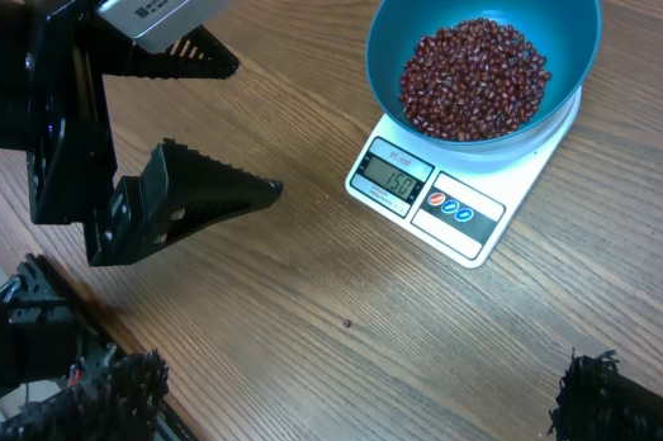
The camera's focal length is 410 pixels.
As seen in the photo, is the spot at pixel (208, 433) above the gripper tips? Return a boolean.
False.
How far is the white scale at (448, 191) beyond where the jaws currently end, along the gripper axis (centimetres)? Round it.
Estimated 28 centimetres.
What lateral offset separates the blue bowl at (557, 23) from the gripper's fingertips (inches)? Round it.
Looks like 6 inches to the right.
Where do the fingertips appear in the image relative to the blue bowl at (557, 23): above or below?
In the image, the fingertips are below the blue bowl at (557, 23).
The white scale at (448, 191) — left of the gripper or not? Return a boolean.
False
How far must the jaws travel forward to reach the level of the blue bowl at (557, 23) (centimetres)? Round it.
29 centimetres forward.
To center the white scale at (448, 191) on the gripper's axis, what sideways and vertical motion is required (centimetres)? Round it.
It's 7 centimetres to the right and 5 centimetres down in the gripper's frame.
